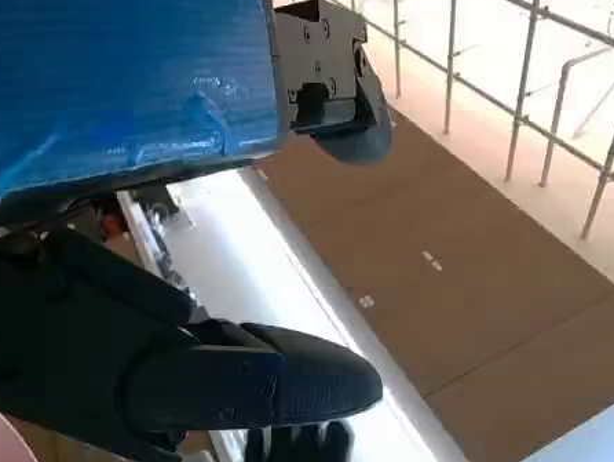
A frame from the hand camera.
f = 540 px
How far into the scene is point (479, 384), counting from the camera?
1.87 m
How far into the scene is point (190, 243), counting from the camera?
3.00 m
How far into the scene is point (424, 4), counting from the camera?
3.50 m
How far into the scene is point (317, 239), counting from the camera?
2.48 m
